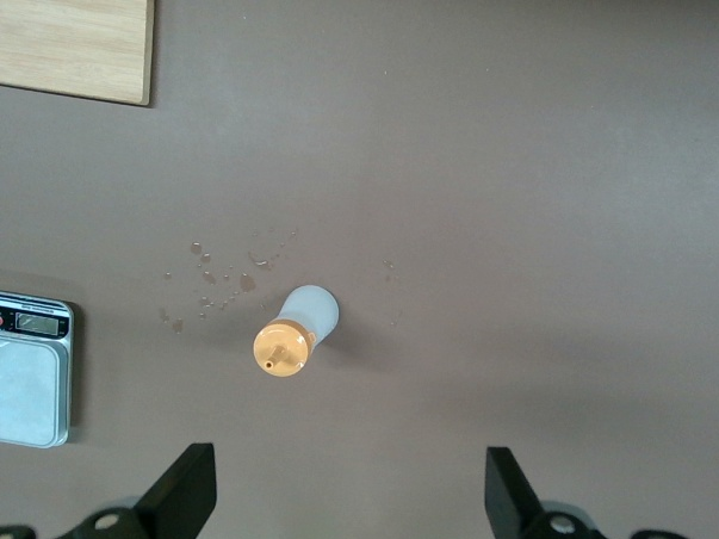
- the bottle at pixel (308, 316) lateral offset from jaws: Left 6.8 centimetres.
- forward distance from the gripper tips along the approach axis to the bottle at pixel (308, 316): 33.2 centimetres.
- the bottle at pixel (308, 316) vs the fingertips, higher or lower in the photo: Higher.
